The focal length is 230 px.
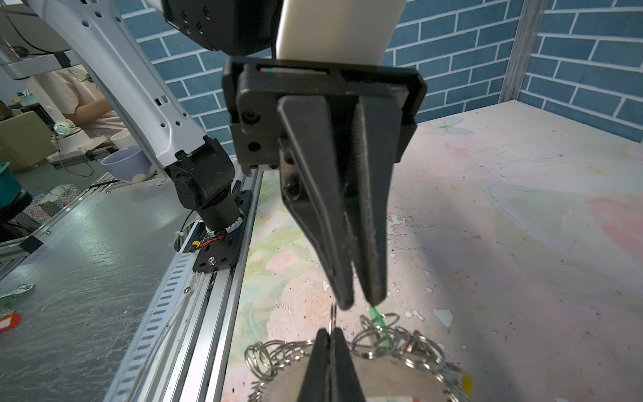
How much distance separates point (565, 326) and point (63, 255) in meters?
0.82

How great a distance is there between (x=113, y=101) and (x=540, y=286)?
54.1 centimetres

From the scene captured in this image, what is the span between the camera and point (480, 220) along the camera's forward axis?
0.34 meters

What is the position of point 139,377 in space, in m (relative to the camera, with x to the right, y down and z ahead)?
(-0.219, 0.180, 0.262)

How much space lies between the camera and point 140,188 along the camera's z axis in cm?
63.6

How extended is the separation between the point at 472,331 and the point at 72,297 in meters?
0.59

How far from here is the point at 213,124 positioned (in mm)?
638

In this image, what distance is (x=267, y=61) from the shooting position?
8.7 centimetres

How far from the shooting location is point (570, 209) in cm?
32.5

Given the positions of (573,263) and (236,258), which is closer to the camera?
(573,263)

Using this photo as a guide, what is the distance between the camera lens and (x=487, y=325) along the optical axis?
0.24m

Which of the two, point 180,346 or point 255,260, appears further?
point 255,260

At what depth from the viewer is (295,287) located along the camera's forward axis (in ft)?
1.03

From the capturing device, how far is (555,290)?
0.818 feet

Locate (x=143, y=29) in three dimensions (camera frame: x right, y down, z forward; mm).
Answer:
(-409, -378, 505)

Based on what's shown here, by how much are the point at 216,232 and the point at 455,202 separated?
16.36 inches
